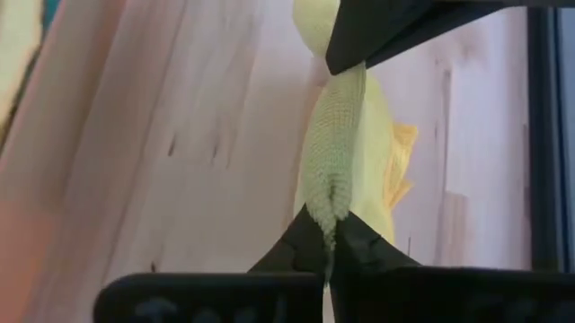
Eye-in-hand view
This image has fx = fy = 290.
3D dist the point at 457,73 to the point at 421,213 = 13.8 centimetres
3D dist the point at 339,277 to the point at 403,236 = 16.8 centimetres
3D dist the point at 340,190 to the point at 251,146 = 11.9 centimetres
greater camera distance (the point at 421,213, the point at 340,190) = the point at 421,213
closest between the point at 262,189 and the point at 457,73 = the point at 262,189
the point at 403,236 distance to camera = 22.2 centimetres
